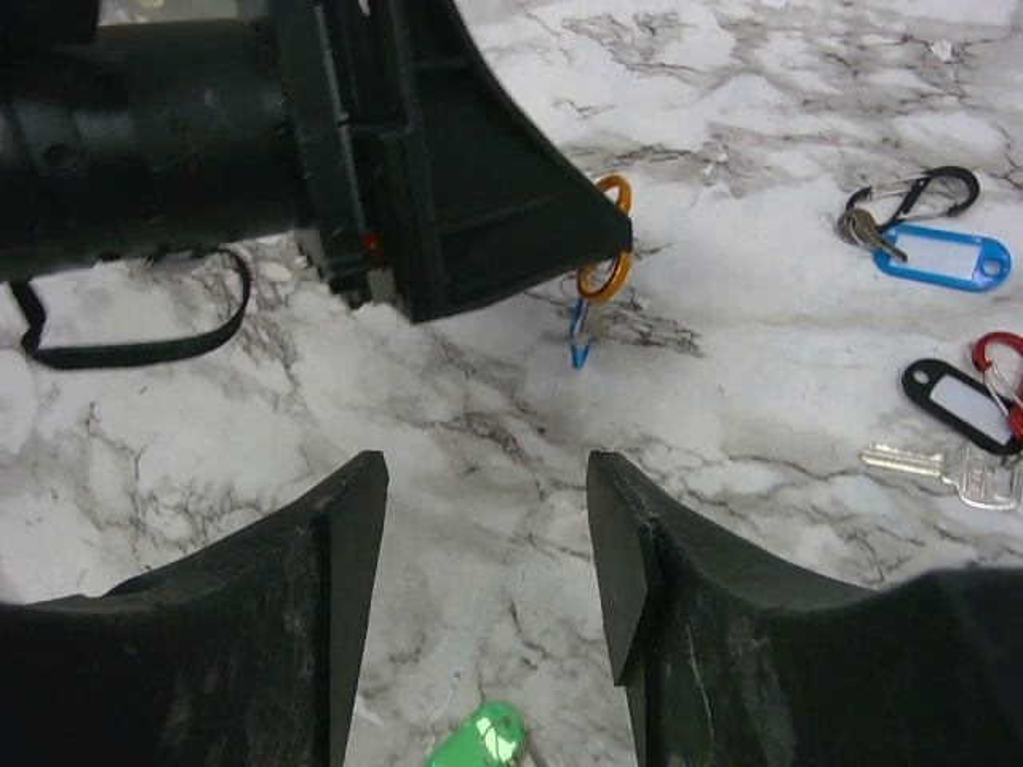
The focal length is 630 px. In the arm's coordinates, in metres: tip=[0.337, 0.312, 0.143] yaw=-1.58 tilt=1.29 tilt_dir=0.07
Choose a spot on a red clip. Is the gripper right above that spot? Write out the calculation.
Red clip: at (979, 355)
Where the gripper would land: (579, 541)
Offset right in the image ≈ 0.158 m
Offset up in the image ≈ 0.058 m
Image right, in the arm's axes = (cos(yaw), sin(yaw)) = (cos(-1.58), sin(-1.58)) = (-0.009, -1.000)
Image up, in the arm's axes = (-sin(yaw), cos(yaw)) = (1.000, -0.009)
Move = offset right · image right + offset up · image up = 0.158 · (-0.009, -1.000) + 0.058 · (1.000, -0.009) = (0.057, -0.159) m
Goal = tip + move = (0.337, 0.312) + (0.057, -0.159) = (0.394, 0.153) m
Distance to move = √(0.057² + (-0.159)²) = 0.169 m
Lined up (within 0.02 m)? 0.169 ≥ 0.02, so no
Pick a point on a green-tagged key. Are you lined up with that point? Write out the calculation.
Green-tagged key: at (491, 735)
Where the gripper would land: (579, 541)
Offset right in the image ≈ -0.038 m
Offset up in the image ≈ -0.072 m
Image right, in the arm's axes = (cos(yaw), sin(yaw)) = (cos(-1.58), sin(-1.58)) = (-0.009, -1.000)
Image up, in the arm's axes = (-sin(yaw), cos(yaw)) = (1.000, -0.009)
Move = offset right · image right + offset up · image up = -0.038 · (-0.009, -1.000) + (-0.072) · (1.000, -0.009) = (-0.072, 0.039) m
Goal = tip + move = (0.337, 0.312) + (-0.072, 0.039) = (0.265, 0.351) m
Distance to move = √((-0.072)² + 0.039²) = 0.082 m
Lined up (within 0.02 m)? 0.082 ≥ 0.02, so no
